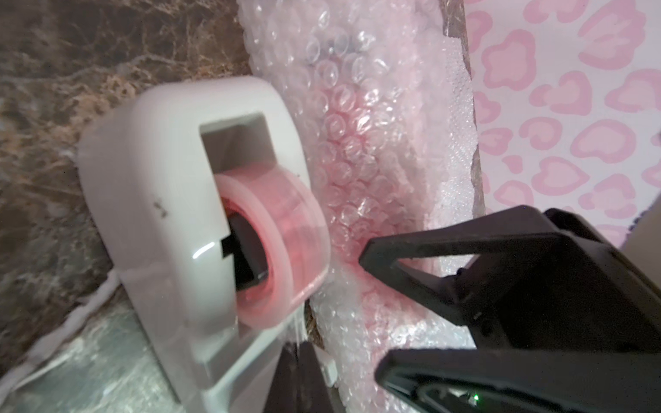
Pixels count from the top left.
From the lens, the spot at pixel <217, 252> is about 7 cm away.
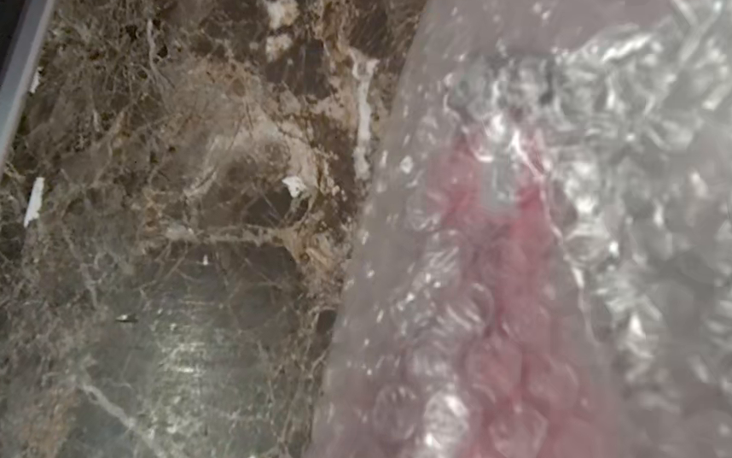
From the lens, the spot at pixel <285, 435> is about 15 cm away.
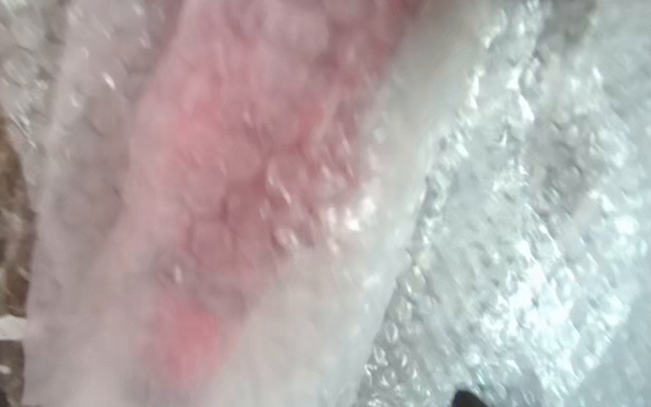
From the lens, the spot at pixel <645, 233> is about 24 cm away.
